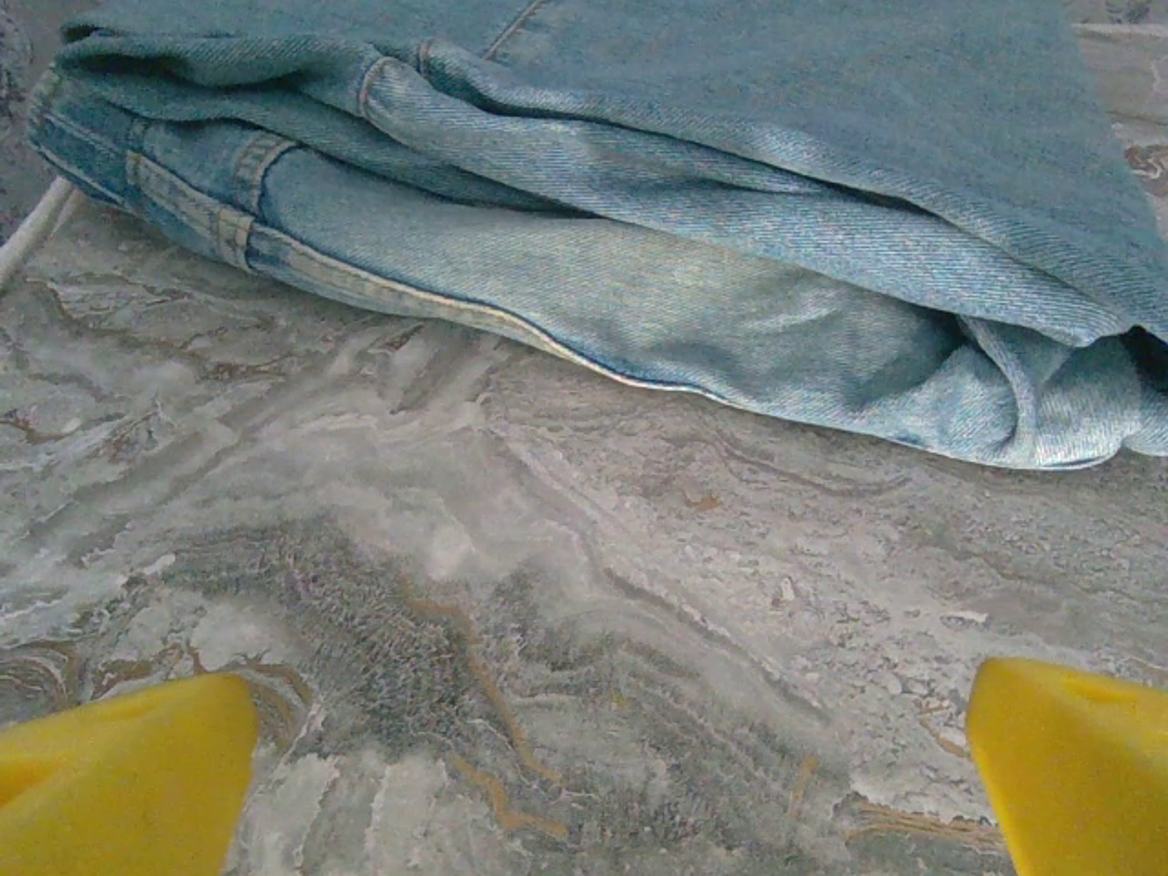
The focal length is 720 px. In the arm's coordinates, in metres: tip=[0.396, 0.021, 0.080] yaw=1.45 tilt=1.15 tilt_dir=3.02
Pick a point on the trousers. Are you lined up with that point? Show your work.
Trousers: pixel (694, 219)
Spot straight below the gripper: (605, 822)
Offset right in the picture ~ 0.024 m
Offset up in the picture ~ 0.136 m
Picture right, in the arm's axes = (cos(yaw), sin(yaw)) = (cos(1.45), sin(1.45)) = (0.121, 0.993)
Picture up, in the arm's axes = (-sin(yaw), cos(yaw)) = (-0.993, 0.121)
Move = offset right * picture right + offset up * picture up = 0.024 * (0.121, 0.993) + 0.136 * (-0.993, 0.121) = (-0.132, 0.040) m
New position = tip + move = (0.396, 0.021) + (-0.132, 0.040) = (0.264, 0.061) m
Length of the move = sqrt((-0.132)**2 + 0.040**2) = 0.138 m
Lined up (within 0.02 m)? 0.138 >= 0.02, so no
